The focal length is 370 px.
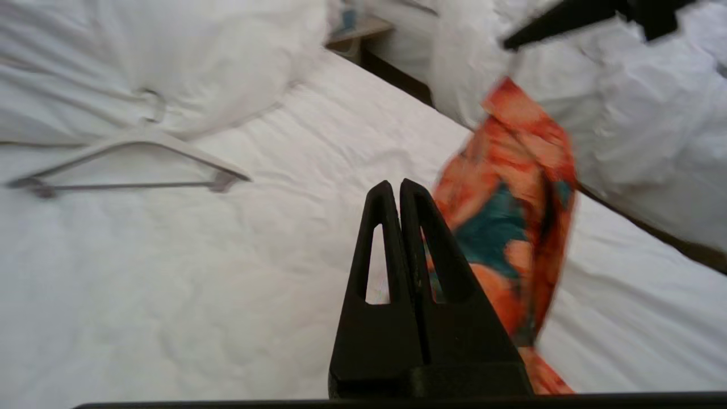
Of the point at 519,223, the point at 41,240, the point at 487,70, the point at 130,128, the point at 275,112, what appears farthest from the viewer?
the point at 487,70

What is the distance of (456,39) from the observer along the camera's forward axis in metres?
1.26

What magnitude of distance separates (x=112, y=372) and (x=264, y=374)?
0.19m

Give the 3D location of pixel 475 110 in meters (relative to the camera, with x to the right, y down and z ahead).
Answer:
(0.387, -0.350, 1.286)

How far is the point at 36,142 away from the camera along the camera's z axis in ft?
2.60

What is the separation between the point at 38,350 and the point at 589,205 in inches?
34.55

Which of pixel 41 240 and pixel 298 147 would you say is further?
pixel 298 147

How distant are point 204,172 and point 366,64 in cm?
137.5

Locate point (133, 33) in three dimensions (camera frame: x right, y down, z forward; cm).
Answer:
(-48.0, -36.8, 75.7)

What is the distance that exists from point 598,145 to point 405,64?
0.93m

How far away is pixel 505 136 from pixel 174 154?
75.0 cm

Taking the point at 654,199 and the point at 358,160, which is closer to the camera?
the point at 358,160

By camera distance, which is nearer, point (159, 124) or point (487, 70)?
point (159, 124)

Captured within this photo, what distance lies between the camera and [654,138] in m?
0.94

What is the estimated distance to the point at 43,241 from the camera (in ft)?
2.02

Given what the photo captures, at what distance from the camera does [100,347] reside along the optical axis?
0.48 m

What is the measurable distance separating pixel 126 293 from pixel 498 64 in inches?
46.37

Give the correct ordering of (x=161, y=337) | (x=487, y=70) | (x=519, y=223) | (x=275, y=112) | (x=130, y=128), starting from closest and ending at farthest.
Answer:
(x=519, y=223), (x=161, y=337), (x=130, y=128), (x=275, y=112), (x=487, y=70)

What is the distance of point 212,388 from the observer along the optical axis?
44.8 centimetres

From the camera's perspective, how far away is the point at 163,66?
0.80 meters

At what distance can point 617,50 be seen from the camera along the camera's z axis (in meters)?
1.03

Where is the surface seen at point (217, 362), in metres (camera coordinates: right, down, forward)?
(-0.190, 0.195, 0.472)

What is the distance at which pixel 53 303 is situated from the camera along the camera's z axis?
0.53 meters
